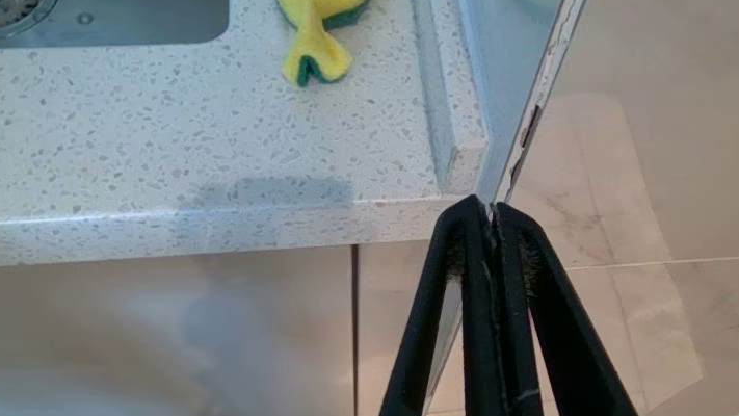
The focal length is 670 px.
Let me know the depth of the point at [670, 125].
25.1 cm
From the camera's point of view, is the point at [684, 97] or the point at [464, 156] farther away?
The point at [464, 156]
Say the depth of the point at [31, 160].
32.1 cm
How far off is the point at [464, 156] from the point at [454, 33]?
6.1 cm
